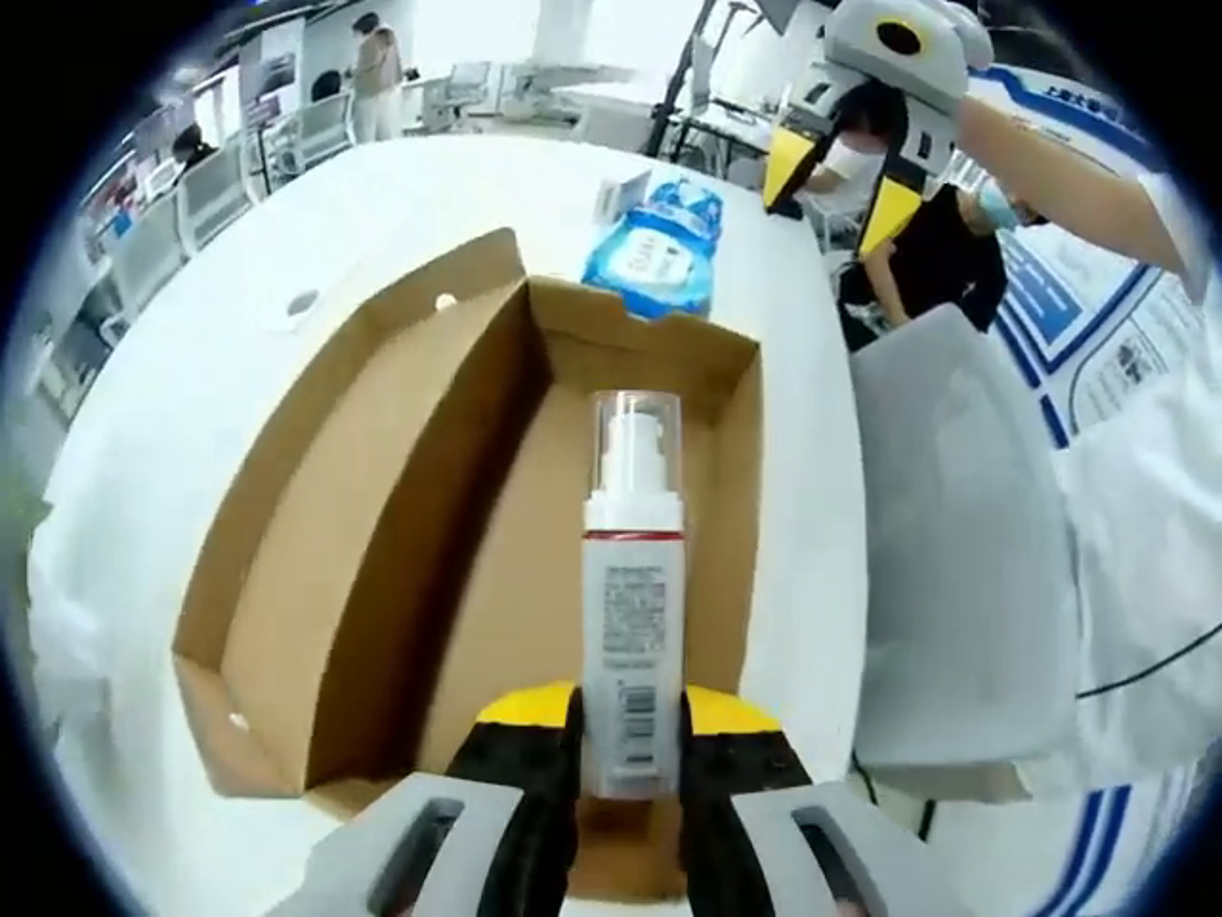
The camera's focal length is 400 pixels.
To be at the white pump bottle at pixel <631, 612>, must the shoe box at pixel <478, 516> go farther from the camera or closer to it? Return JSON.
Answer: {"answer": "closer"}
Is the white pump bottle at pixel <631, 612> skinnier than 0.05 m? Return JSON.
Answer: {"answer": true}
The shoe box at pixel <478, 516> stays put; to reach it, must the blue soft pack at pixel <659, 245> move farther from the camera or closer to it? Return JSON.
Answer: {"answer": "closer"}
